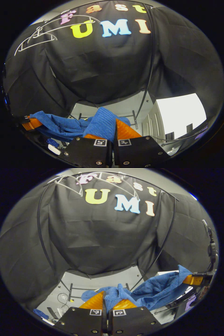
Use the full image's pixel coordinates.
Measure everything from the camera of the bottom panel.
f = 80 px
[INFO] the spot at (103, 253) distance from viewpoint: 1.16m
[INFO] the spot at (147, 277) compared to the spot at (91, 303), nearer: the spot at (91, 303)
[INFO] camera range to the spot at (152, 271): 1.33m
[INFO] direct distance the spot at (57, 227)–the spot at (91, 303): 1.14m
[INFO] the spot at (57, 227) distance from viewpoint: 0.79m
[INFO] camera-to-spot at (73, 272) distance: 1.24m
[INFO] distance between the spot at (147, 277) and the spot at (103, 253): 1.08m
[INFO] distance camera to the spot at (153, 251): 1.43m
